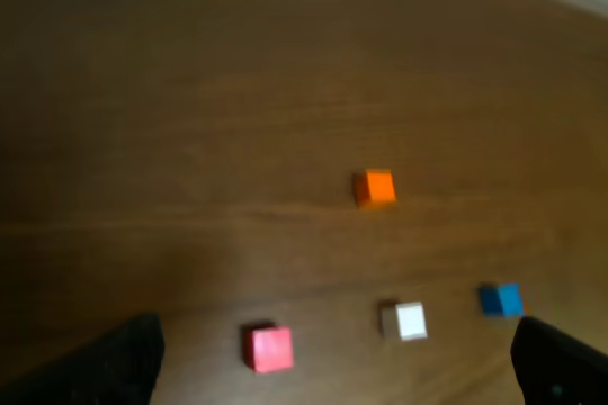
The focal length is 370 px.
[request] Assuming the lens faces north, is the orange cube at [375, 192] west or east of the blue cube at [502, 304]?
[reply] west
[request] If the orange cube at [375, 192] tows the blue cube at [502, 304] behind it, which way is the pair heading in the image, right or left?
[reply] left
